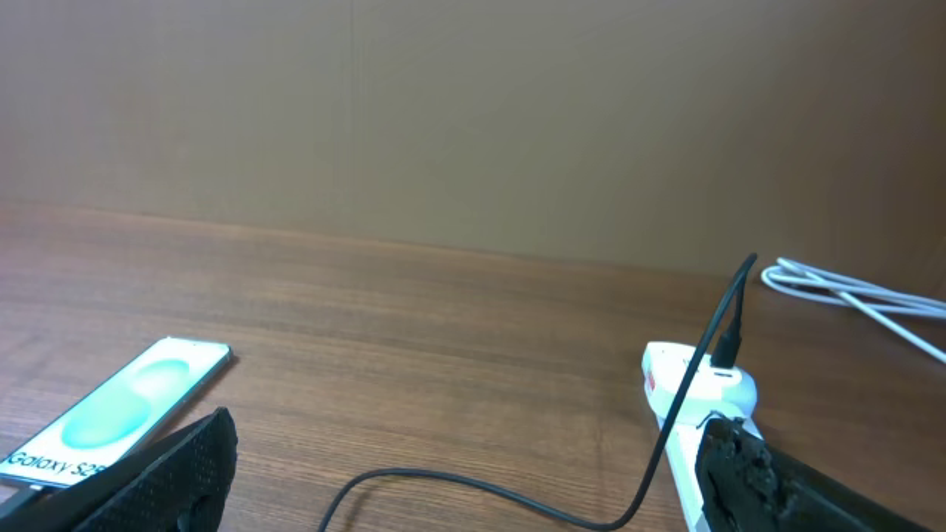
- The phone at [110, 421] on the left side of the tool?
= Yes
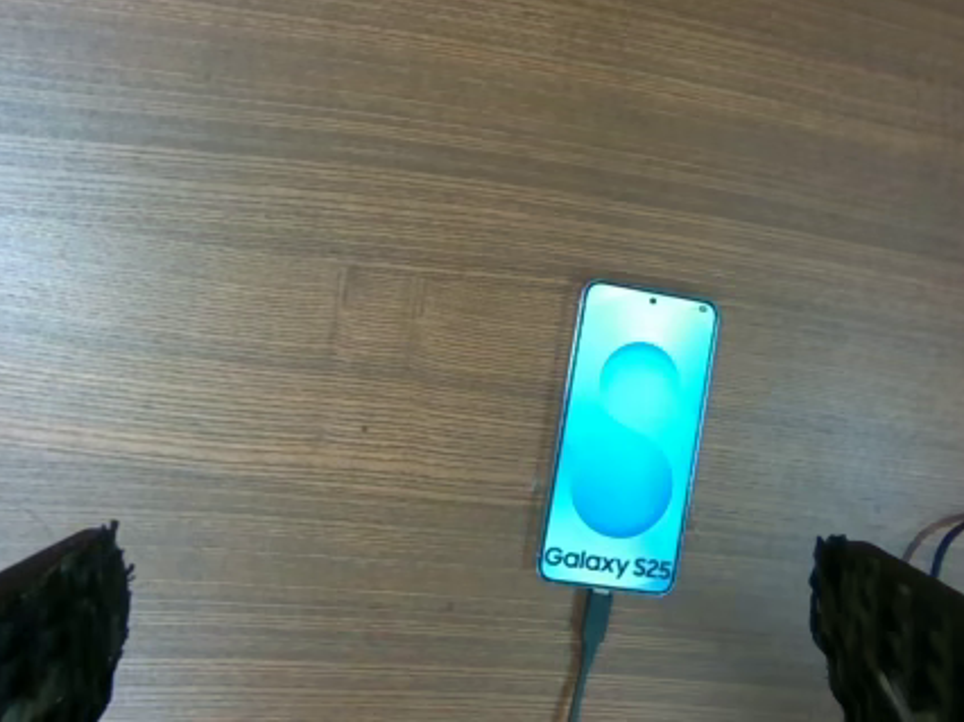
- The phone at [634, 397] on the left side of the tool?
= No
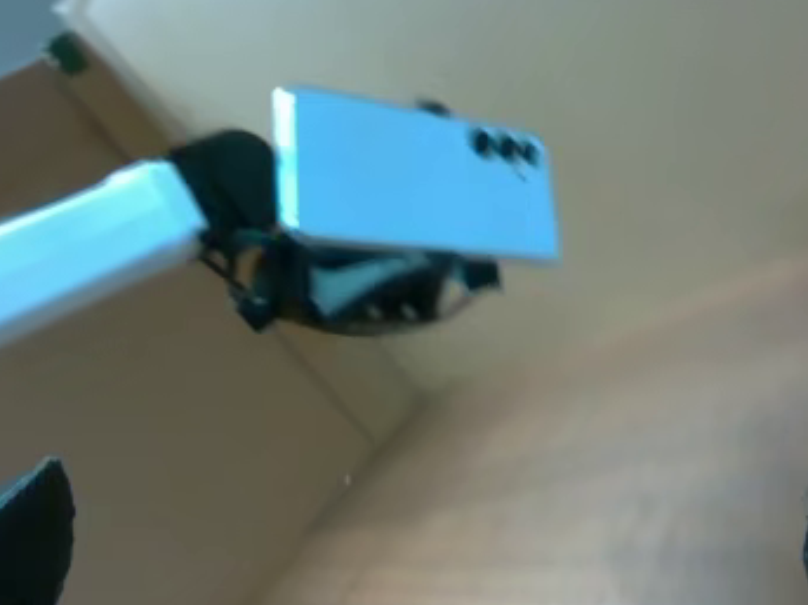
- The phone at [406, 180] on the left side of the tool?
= Yes
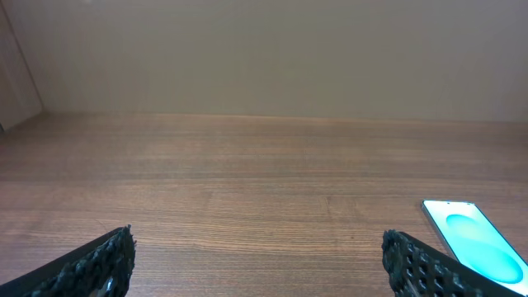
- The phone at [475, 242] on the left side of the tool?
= No
